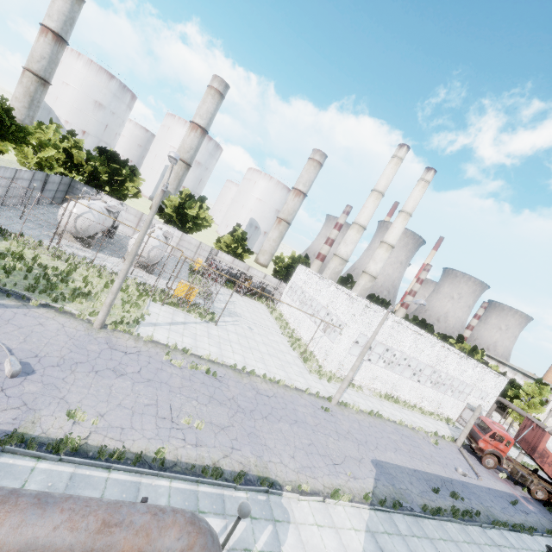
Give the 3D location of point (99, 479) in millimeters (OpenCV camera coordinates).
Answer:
(-5432, 6255, 8500)

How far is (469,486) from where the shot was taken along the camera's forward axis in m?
20.7

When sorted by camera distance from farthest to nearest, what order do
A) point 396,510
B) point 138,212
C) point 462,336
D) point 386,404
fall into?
point 462,336, point 138,212, point 386,404, point 396,510

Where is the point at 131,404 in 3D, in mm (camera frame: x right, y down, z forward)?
(-6150, 5489, 11750)

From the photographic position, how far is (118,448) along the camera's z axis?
972 cm

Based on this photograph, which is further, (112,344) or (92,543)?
(112,344)

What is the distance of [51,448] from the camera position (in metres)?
8.60

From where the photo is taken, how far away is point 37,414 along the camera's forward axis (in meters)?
9.37

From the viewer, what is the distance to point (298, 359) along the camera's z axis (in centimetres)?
2745

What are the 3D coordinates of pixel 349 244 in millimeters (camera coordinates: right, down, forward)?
(12374, -5283, 46312)

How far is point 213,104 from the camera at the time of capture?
7806cm

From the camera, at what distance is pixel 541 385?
1507 inches

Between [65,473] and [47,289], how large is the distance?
11.7 meters

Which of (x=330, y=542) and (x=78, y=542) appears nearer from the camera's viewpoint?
(x=78, y=542)

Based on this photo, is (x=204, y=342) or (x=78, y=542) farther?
(x=204, y=342)

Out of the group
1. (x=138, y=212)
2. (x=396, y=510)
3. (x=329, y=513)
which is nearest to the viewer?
(x=329, y=513)

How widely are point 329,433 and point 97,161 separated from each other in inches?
1659

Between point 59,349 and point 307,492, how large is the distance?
1285 cm

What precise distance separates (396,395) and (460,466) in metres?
8.73

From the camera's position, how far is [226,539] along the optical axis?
629cm

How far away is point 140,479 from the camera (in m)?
9.11

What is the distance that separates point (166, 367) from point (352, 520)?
1141 cm

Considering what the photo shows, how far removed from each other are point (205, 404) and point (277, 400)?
221 inches
